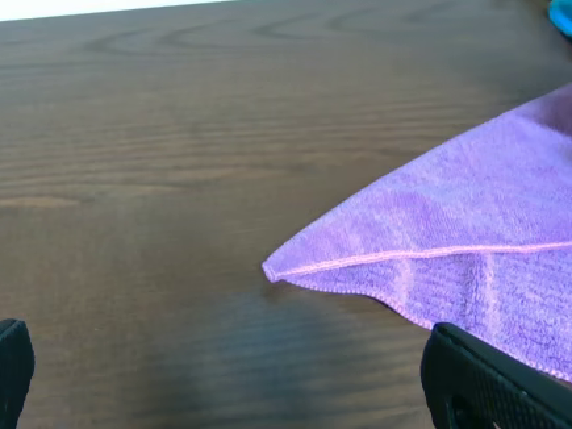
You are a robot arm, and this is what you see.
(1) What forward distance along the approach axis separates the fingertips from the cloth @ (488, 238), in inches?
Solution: approx. 6.6 inches
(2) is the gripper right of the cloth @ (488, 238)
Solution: no
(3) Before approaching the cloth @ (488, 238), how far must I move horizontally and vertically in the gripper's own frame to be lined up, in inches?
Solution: right by 6.9 inches; down by 3.1 inches
